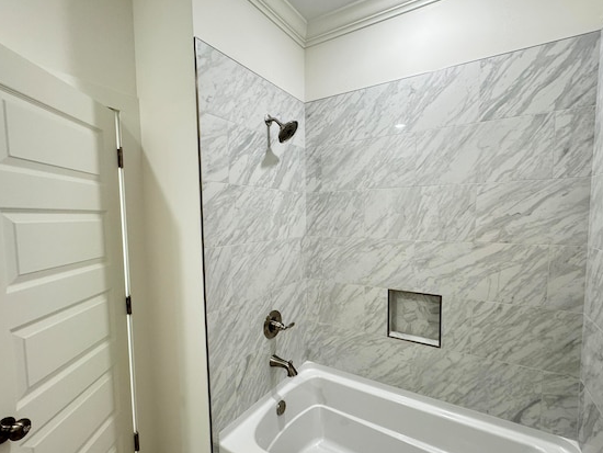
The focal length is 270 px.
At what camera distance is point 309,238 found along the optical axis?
1844 mm

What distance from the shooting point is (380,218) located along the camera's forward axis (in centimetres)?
156

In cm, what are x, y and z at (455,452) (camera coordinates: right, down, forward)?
(82, 120, 133)

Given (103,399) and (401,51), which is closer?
(103,399)

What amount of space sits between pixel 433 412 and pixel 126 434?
1.57 meters

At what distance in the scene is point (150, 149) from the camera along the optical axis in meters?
1.38

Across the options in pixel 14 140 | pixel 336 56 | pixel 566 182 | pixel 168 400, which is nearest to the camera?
pixel 14 140

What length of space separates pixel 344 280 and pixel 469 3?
5.20 feet

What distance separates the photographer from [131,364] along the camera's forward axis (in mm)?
1370

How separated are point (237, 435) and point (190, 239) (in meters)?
0.98

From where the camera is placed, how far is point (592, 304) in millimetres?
1009

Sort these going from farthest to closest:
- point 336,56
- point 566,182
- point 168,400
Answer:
point 336,56 > point 168,400 > point 566,182

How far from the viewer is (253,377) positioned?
146cm

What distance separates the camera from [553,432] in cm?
116

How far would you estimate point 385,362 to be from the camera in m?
1.58

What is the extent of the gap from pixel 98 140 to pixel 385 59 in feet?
4.88

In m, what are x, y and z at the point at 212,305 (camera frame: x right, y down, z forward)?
(-0.40, 0.36, 1.23)

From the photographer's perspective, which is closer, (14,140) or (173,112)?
(14,140)

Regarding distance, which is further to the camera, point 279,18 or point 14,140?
point 279,18

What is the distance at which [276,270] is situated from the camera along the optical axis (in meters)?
1.61

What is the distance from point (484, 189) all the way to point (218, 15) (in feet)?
4.84

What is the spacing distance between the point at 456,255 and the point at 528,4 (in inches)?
46.2

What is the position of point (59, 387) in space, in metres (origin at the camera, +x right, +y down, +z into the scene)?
(-0.84, 0.57, 0.99)
